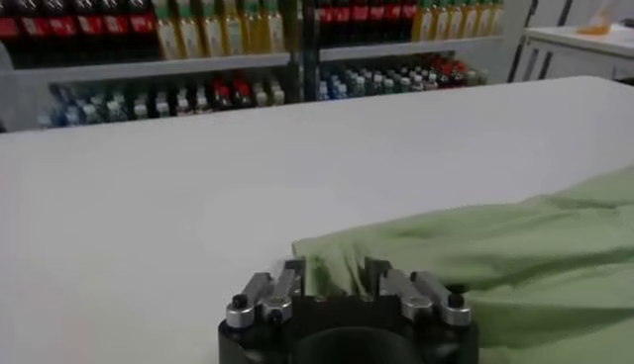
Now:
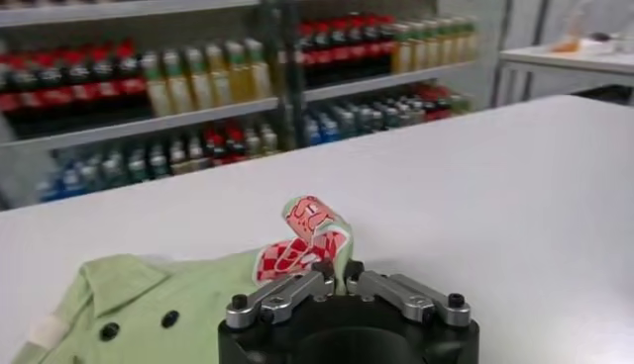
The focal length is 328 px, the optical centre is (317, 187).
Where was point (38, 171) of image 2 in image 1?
[38, 105]
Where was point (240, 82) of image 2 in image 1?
[252, 32]
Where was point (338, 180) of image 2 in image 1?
[352, 136]
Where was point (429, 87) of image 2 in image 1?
[446, 60]
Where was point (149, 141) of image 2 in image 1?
[154, 86]
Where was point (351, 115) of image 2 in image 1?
[363, 80]
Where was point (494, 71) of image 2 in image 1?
[516, 49]
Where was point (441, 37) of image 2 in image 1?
[465, 6]
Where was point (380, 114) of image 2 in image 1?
[393, 82]
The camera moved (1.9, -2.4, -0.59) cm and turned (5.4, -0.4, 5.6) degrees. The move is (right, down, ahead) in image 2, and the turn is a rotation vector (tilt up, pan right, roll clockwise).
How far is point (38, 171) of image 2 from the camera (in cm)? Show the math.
Match in image 1: (38, 105)
Lens distortion: small
Without the rotation = (38, 105) rotated by (-5.4, 0.4, -5.6) degrees = (41, 164)
Disparity in y = 164 − 171 = -7 px, too small to triangulate
Depth by eye ≈ 123.1 cm
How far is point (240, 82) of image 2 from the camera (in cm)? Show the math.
Match in image 1: (252, 32)
Lens distortion: small
Without the rotation = (252, 32) rotated by (-5.4, 0.4, -5.6) degrees = (244, 75)
Disparity in y = 75 − 82 = -7 px, too small to triangulate
Depth by eye ≈ 120.8 cm
